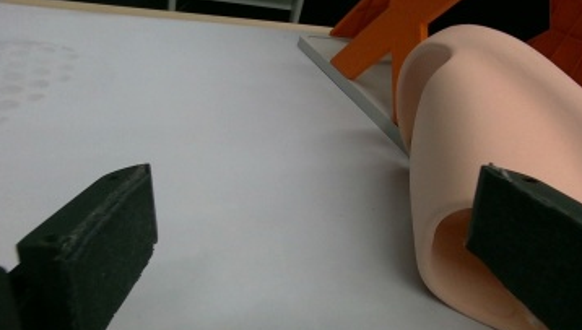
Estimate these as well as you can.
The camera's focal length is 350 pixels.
Operator: Depth-wise, the point at <317, 282> or the grey base plate located at <360, 83>: which comes first?
Robot: the point at <317, 282>
Operator: Work out how far the point at <343, 181> is from the camera's viewpoint.
Robot: 0.233 m
Operator: What is the distance between the camera and the point at <73, 67>?
Robot: 0.260 m
Operator: How far is the grey base plate located at <360, 83> away from the point at <343, 181>?
Robot: 0.140 m
Operator: Find the depth of the point at <425, 104>.
Robot: 0.177 m
Operator: Camera distance of the point at <178, 269>?
Robot: 0.155 m
Operator: Quick one: the point at <371, 288> or the point at <581, 210>, which is farther out from the camera?
Robot: the point at <371, 288>
